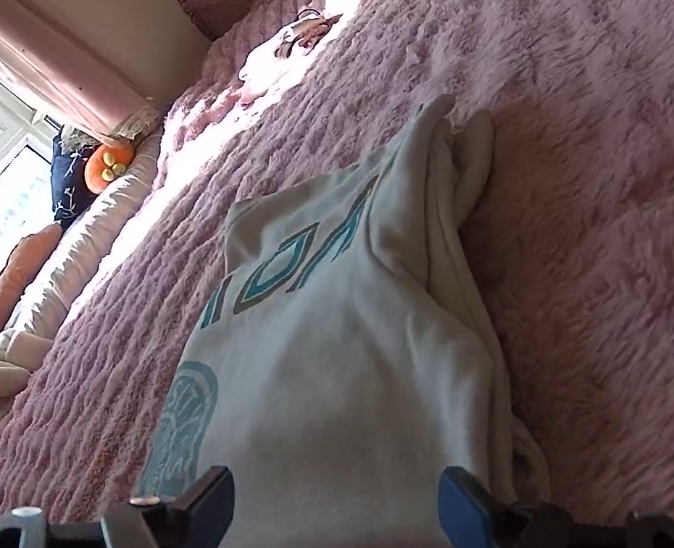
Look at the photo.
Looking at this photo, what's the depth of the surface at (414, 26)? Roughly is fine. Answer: ~0.7 meters
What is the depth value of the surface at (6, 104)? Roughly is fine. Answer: ~2.1 meters
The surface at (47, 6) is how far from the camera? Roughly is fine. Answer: ~1.6 meters
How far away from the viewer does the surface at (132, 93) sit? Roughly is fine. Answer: ~1.7 meters
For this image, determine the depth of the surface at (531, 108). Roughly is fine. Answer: ~0.3 meters
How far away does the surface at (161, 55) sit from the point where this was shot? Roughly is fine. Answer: ~1.9 meters
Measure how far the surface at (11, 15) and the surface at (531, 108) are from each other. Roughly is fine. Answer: ~1.9 meters
